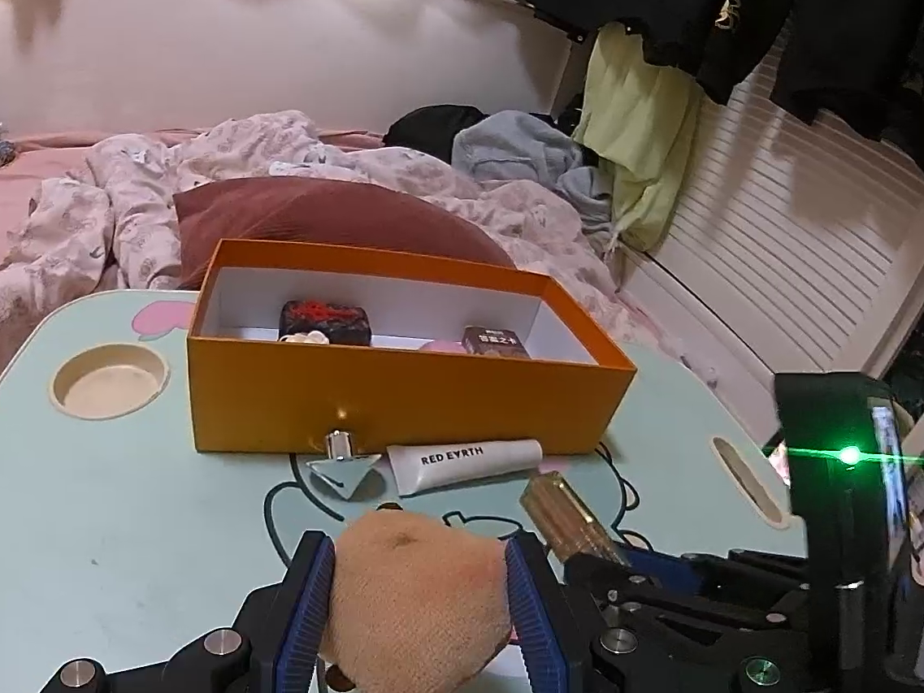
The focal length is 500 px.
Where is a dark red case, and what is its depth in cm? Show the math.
Pixel: (326, 320)
Edge pixels: (279, 317), (369, 326)
Apparent span = sqrt((369 - 279)^2 + (326 - 317)^2) = 90 px
True span ≈ 5.8 cm
Distance = focal length * true span / apparent span = 500 * 5.8 / 90 = 32.2 cm
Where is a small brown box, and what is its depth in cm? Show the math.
Pixel: (495, 340)
Edge pixels: (462, 338), (523, 345)
Apparent span = sqrt((523 - 462)^2 + (345 - 338)^2) = 61 px
True span ≈ 4.5 cm
Distance = focal length * true span / apparent span = 500 * 4.5 / 61 = 36.9 cm
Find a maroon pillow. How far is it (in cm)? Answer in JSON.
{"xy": [321, 217], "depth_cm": 38.6}
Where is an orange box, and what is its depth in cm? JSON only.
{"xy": [403, 395], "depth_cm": 24.0}
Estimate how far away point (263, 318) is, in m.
0.328
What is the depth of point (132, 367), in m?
0.286
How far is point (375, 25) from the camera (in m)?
1.017
